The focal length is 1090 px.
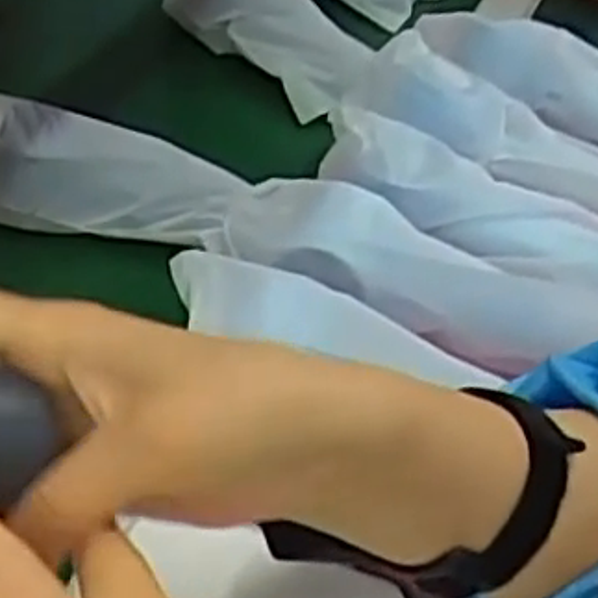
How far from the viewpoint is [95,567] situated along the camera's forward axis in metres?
0.281

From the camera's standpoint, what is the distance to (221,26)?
0.790 m

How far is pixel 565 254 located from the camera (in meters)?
0.589

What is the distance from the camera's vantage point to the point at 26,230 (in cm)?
63.9

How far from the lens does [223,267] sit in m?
0.523

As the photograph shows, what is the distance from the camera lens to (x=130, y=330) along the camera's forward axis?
31.3 centimetres

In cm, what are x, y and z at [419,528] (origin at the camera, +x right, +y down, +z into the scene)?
(4.0, 7.6, 36.6)

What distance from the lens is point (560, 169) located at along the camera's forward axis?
64.5cm

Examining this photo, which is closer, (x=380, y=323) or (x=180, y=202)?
(x=380, y=323)

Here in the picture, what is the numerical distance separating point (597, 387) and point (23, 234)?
0.352m

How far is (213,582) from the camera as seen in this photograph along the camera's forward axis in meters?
0.437

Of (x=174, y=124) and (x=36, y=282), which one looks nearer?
(x=36, y=282)

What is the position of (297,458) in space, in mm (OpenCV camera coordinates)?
(-1, 47, 320)

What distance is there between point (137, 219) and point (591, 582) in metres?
0.337

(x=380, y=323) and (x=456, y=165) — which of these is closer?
(x=380, y=323)

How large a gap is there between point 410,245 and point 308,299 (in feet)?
0.218

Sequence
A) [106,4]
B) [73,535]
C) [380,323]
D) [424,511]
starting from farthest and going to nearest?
1. [106,4]
2. [380,323]
3. [424,511]
4. [73,535]

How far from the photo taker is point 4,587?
9.06 inches

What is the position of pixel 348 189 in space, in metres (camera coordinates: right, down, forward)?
(0.026, -0.057, 0.570)

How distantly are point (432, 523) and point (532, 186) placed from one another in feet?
1.009

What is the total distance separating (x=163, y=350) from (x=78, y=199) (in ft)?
1.073

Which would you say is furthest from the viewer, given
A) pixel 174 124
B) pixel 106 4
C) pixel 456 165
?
pixel 106 4

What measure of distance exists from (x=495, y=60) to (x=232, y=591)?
409 mm
